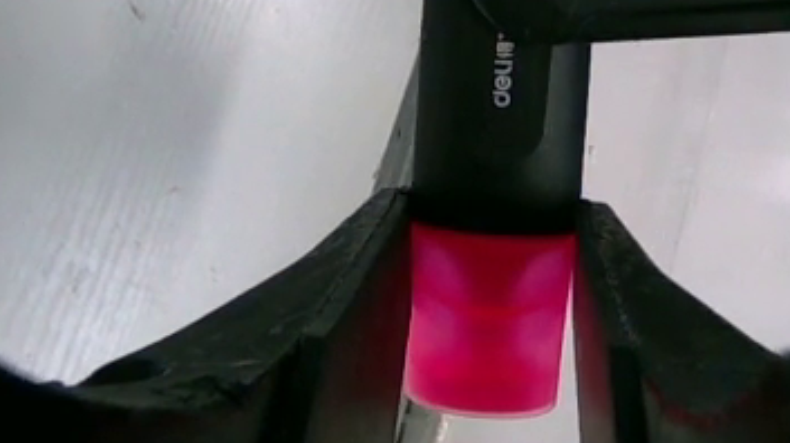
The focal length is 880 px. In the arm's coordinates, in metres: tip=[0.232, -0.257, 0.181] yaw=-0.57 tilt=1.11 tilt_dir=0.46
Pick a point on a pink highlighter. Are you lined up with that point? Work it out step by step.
Pink highlighter: at (497, 153)
Spot straight below the gripper: (490, 216)
Offset right in the image ≈ -0.008 m
Offset up in the image ≈ 0.011 m
Image right, in the arm's axes = (cos(yaw), sin(yaw)) = (cos(-0.57), sin(-0.57)) = (0.842, -0.540)
Image up, in the arm's axes = (-sin(yaw), cos(yaw)) = (0.540, 0.842)
Move = offset right × image right + offset up × image up = -0.008 × (0.842, -0.540) + 0.011 × (0.540, 0.842) = (-0.001, 0.014) m
Target = tip + move = (0.232, -0.257) + (-0.001, 0.014) = (0.231, -0.243) m
Distance to move = √((-0.001)² + 0.014²) = 0.014 m
Lined up (within 0.02 m)? 0.014 < 0.02, so yes
